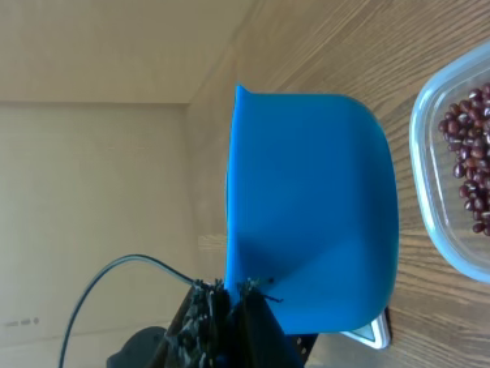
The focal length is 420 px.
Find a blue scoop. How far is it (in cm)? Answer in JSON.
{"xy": [313, 205], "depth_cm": 10.1}
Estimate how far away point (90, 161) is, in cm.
112.4
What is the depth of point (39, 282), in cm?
106.4
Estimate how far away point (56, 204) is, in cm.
108.9
